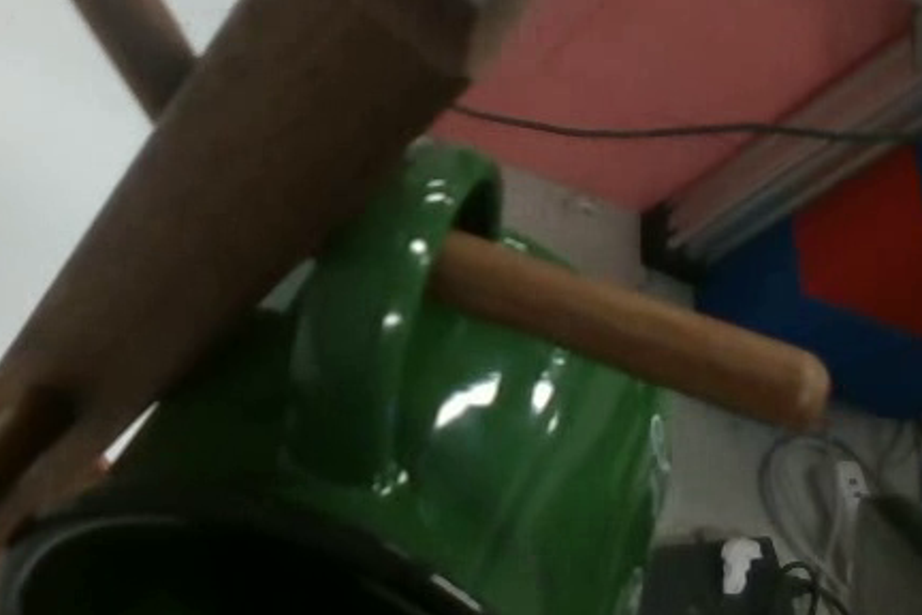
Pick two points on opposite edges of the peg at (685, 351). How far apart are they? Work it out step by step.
Real size ≈ 4.6 cm
Edge pixels: (439, 263), (826, 402)
Size in pixels = √((826 − 439)² + (402 − 263)²) = 411 px
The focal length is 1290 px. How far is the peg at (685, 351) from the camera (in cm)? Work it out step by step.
Distance = focal length × real size / size in pixels = 1290 × 4.6 / 411 = 14.4 cm
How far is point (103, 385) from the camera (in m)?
0.194
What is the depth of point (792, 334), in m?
1.302
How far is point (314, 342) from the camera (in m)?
0.148
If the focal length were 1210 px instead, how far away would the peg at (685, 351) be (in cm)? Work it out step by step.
Distance = focal length × real size / size in pixels = 1210 × 4.6 / 411 = 13.5 cm
